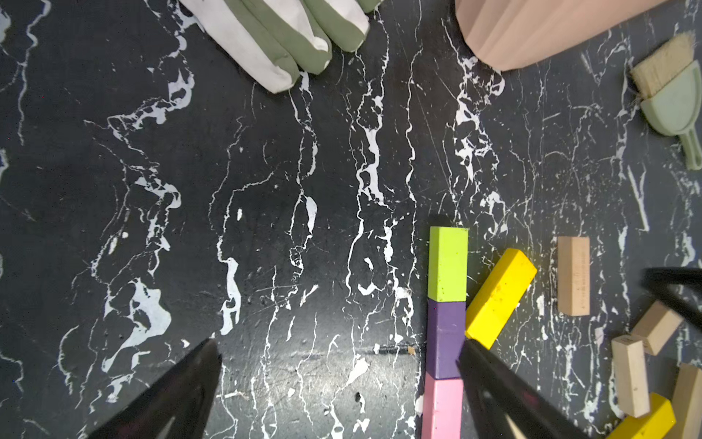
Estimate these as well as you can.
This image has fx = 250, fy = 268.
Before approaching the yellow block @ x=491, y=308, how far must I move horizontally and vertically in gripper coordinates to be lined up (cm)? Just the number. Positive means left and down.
-13, 8
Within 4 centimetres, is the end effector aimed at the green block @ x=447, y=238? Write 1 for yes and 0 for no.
0
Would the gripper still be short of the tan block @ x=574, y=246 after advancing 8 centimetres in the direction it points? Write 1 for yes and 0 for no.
1
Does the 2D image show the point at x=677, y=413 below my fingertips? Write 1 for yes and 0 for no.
1
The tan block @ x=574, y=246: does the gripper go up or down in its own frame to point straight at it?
down
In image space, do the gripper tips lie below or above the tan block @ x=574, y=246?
below
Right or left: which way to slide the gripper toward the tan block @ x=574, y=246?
right
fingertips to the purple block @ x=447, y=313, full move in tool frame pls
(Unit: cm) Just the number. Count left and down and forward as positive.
-9, 8, 9
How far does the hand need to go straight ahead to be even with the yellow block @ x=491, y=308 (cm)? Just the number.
10
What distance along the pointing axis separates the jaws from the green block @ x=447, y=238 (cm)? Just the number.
12
